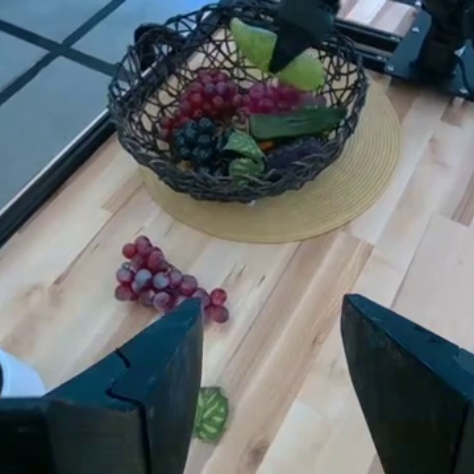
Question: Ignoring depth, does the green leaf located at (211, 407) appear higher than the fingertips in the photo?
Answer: No.

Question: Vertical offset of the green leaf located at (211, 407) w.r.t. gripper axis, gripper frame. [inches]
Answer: Just 9.3 inches down.

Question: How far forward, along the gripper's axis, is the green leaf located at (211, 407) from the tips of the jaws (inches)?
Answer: Approx. 9.3 inches.

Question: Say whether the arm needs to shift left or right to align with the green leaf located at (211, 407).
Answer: Going by the photo, left.

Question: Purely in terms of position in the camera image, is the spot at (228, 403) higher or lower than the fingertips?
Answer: In the camera image, the spot at (228, 403) appears lower than the fingertips.

